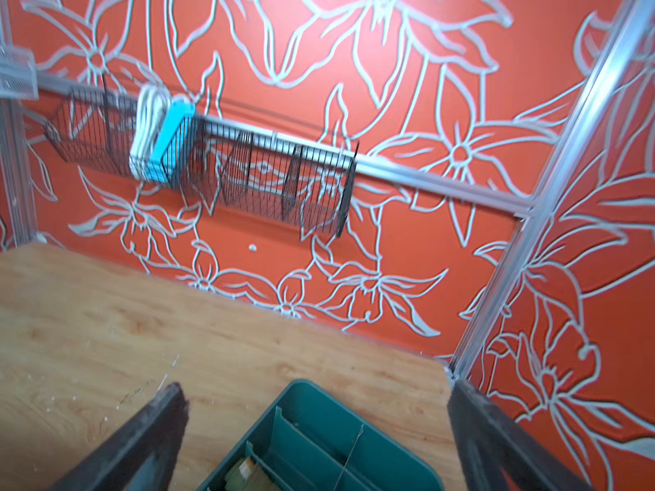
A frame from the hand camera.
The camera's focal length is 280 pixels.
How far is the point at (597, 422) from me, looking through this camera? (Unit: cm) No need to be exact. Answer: 39
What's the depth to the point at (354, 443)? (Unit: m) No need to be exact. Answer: 0.41
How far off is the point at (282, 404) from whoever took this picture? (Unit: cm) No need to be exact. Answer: 41
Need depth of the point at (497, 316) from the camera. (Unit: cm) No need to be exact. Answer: 64
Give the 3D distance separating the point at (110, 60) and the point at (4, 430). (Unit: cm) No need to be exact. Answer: 64
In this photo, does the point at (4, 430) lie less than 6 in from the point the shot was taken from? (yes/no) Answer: no
